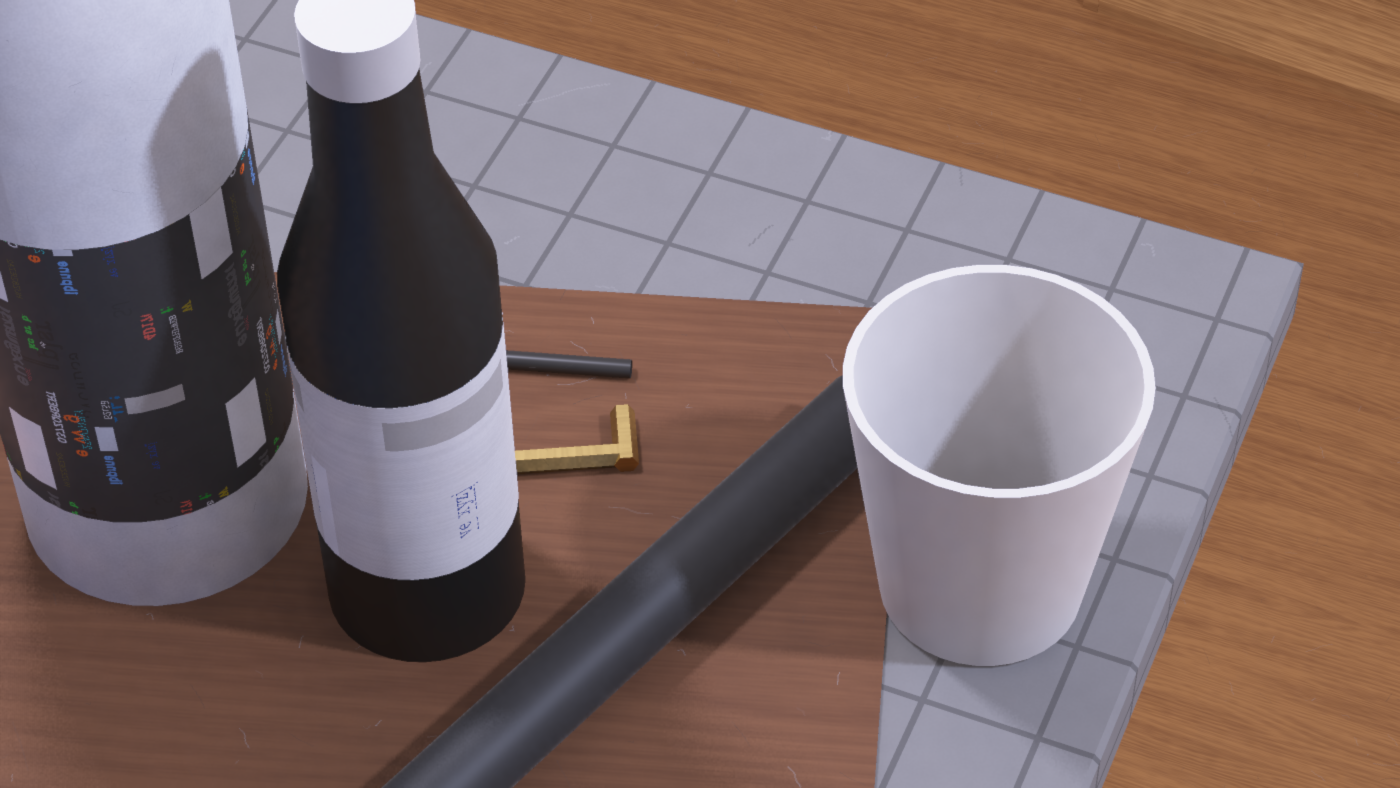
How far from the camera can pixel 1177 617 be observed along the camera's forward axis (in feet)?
6.65

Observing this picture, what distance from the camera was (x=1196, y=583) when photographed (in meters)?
2.04

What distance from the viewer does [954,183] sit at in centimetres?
107.5

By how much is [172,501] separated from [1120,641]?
28.4 cm

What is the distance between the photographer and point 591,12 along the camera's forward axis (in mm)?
2415

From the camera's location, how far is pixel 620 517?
0.98m

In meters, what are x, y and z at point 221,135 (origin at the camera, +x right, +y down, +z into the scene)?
(-0.128, -0.069, 0.847)

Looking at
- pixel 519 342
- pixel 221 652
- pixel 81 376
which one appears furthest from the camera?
pixel 519 342

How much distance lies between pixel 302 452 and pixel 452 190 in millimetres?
168

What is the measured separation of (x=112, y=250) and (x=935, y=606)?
0.26m

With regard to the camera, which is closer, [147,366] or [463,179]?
[147,366]

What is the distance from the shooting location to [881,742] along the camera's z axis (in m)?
0.92

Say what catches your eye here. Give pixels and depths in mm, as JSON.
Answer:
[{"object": "bottle", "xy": [397, 353], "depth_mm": 840}, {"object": "hex key", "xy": [588, 455], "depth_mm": 986}]

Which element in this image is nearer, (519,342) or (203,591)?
(203,591)

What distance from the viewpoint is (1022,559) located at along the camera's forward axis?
2.913 feet

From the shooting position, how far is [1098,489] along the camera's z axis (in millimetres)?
873

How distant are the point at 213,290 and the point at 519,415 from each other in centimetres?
15.6

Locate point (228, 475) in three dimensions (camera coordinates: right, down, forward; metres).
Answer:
(-0.138, 0.024, 0.928)
